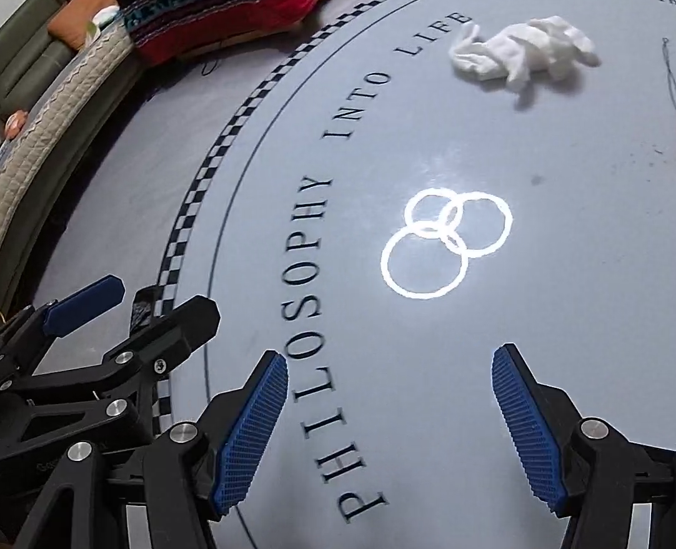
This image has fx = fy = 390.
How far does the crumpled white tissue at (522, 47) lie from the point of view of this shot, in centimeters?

20.8

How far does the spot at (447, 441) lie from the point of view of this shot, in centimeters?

15.8

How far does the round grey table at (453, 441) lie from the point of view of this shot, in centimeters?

15.7

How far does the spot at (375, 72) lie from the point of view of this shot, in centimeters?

28.5

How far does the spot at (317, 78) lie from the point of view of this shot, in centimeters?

31.2

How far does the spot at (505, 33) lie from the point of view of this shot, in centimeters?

22.3

